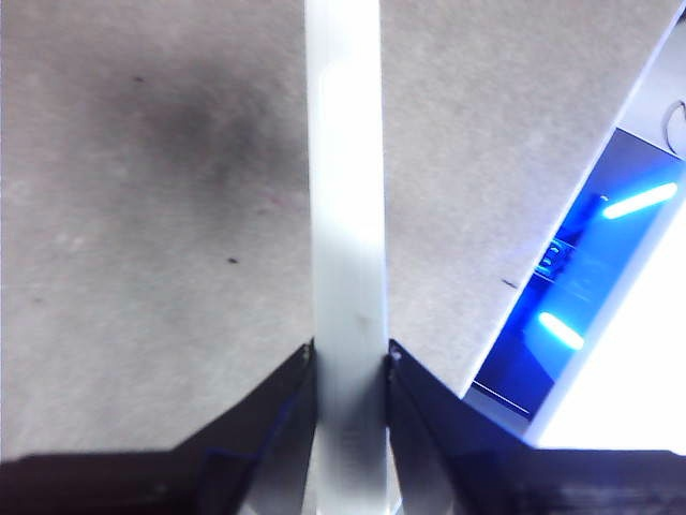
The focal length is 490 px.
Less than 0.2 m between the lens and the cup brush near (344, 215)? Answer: yes
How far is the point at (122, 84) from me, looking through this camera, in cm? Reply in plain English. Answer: Measured from the camera, the point at (122, 84) is 29.1 cm away.
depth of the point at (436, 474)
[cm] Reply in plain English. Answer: Relative to the camera, the point at (436, 474) sits at a depth of 8.2 cm.
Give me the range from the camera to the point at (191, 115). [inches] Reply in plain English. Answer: The distance from the camera to the point at (191, 115) is 11.3 in.
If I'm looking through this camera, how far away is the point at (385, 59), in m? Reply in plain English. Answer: The depth of the point at (385, 59) is 0.277 m.
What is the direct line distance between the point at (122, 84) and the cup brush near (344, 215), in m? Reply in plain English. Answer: The distance separating the point at (122, 84) and the cup brush near (344, 215) is roughly 0.241 m.
